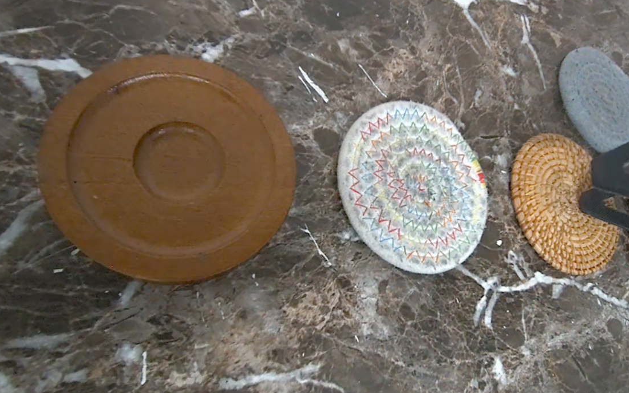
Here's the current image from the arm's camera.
From where the camera stands, is the spot at column 411, row 318 or the rattan coaster at column 552, row 204 closer?
spot at column 411, row 318
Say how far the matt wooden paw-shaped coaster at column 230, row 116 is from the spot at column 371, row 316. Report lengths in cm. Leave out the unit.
Matt wooden paw-shaped coaster not visible
